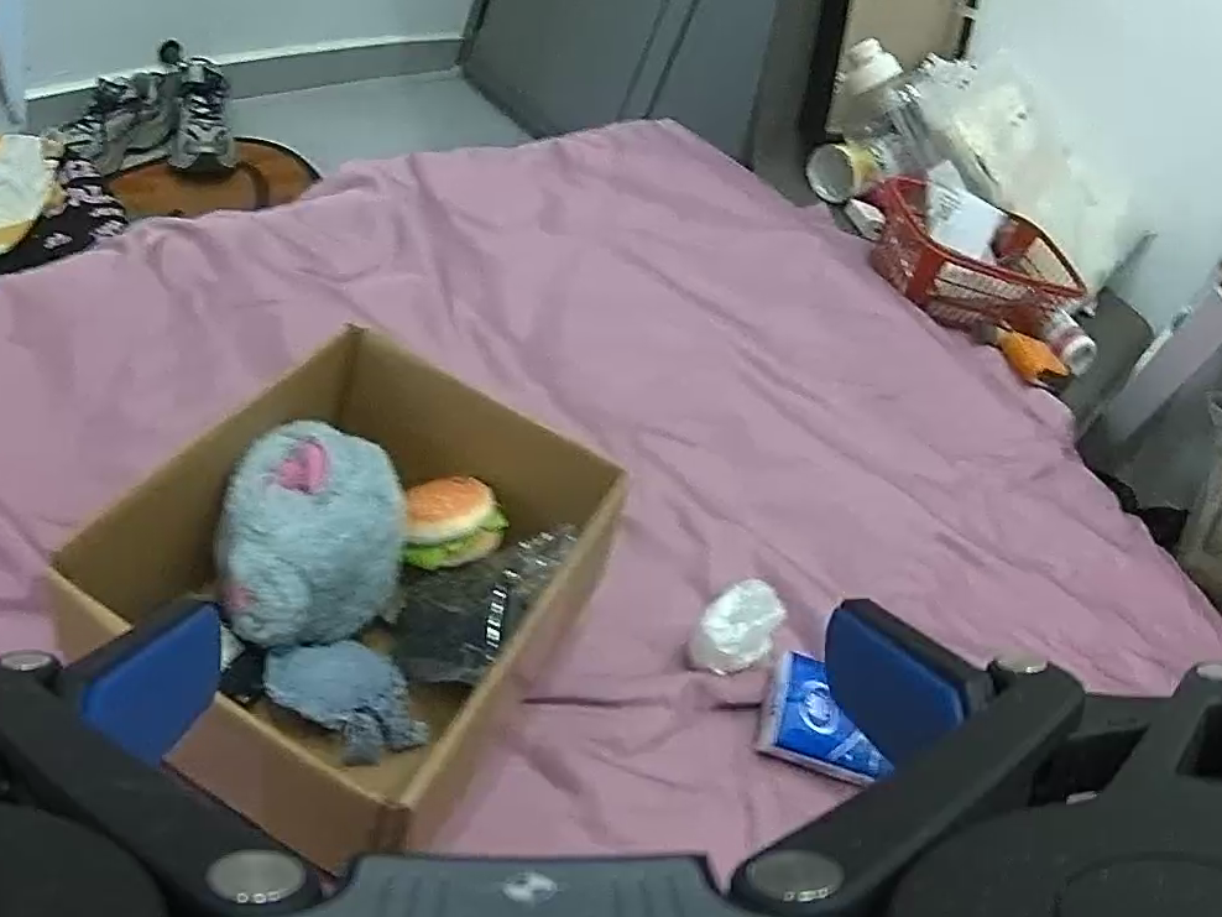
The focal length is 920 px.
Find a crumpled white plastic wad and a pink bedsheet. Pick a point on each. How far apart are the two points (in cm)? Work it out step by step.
Crumpled white plastic wad: pixel (737, 624), depth ≈ 40.8 cm
Pink bedsheet: pixel (663, 331), depth ≈ 61.7 cm
Gap across the image ≈ 14.7 cm
Depth gap = 61.7 − 40.8 = 20.9 cm
Total distance = √(gap across the image² + depth gap²) = √(14.7² + 20.9²) = 25.6 cm
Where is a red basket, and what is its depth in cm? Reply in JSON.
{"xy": [972, 269], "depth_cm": 70.3}
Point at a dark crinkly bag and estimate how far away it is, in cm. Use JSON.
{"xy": [478, 615], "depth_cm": 36.3}
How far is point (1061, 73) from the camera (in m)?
0.968
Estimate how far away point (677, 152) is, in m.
0.797
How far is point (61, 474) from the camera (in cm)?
41.6
